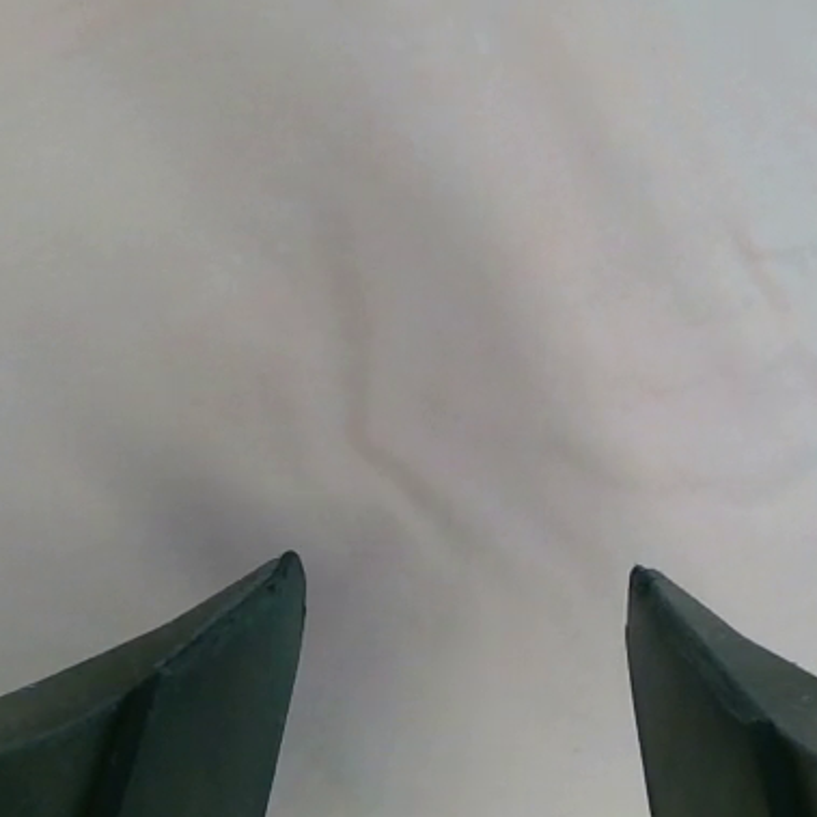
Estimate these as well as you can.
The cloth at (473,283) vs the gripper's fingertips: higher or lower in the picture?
Higher

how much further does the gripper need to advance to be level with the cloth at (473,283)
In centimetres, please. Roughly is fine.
Around 12 cm

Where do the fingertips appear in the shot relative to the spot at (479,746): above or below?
Above

